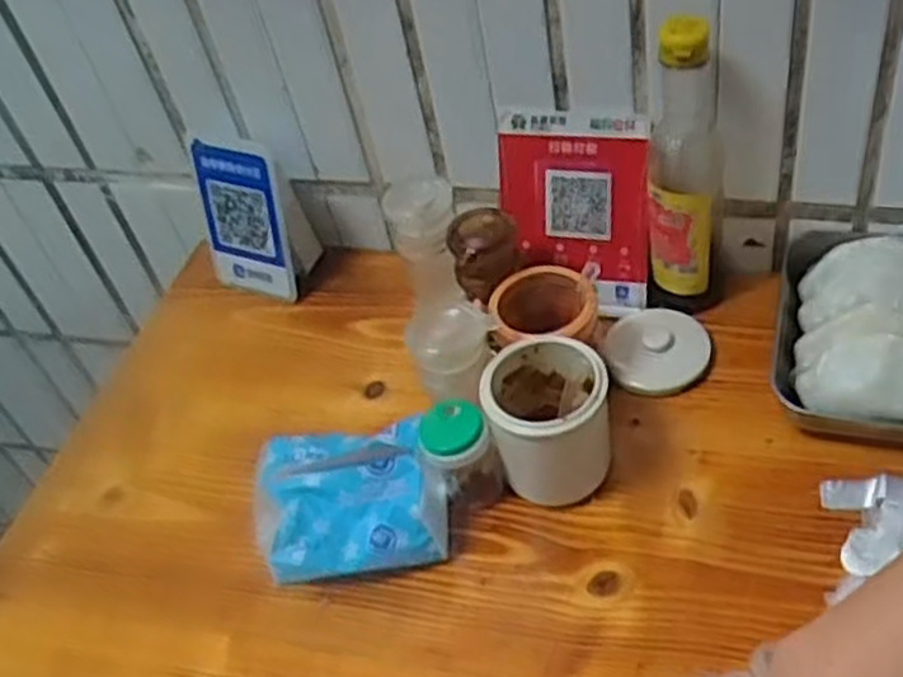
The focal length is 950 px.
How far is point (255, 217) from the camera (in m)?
0.820
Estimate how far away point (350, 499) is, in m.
0.631
